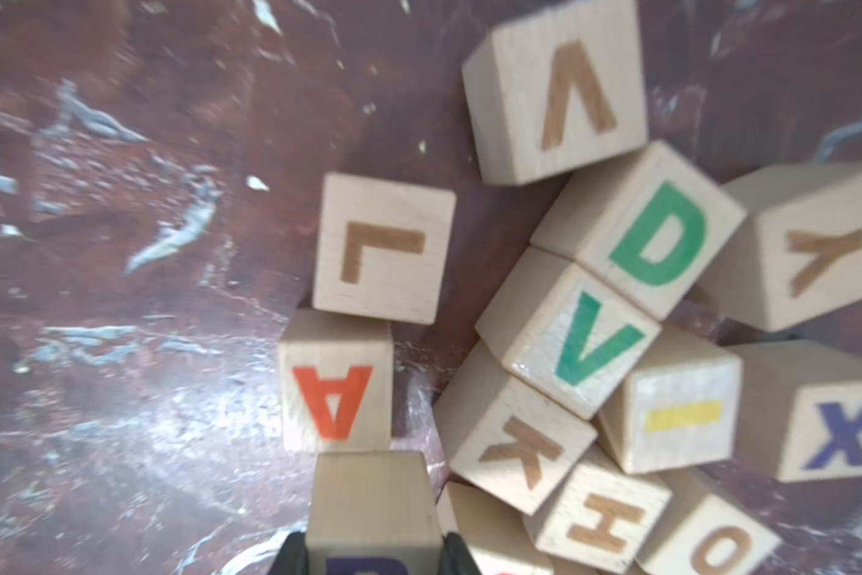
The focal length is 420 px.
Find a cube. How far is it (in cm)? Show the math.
Position in the image: (384, 221)
Endpoints: (318, 240), (445, 259)
Apparent size = sqrt((445 - 318)**2 + (259 - 240)**2) = 128 px
Physical size ~ 3.0 cm
Distance from the camera = focal length * physical size / apparent size = 420 * 3.0 / 128 = 9.8 cm
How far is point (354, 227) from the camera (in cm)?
9.6
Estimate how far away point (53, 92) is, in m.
0.114
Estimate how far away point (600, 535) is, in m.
0.121
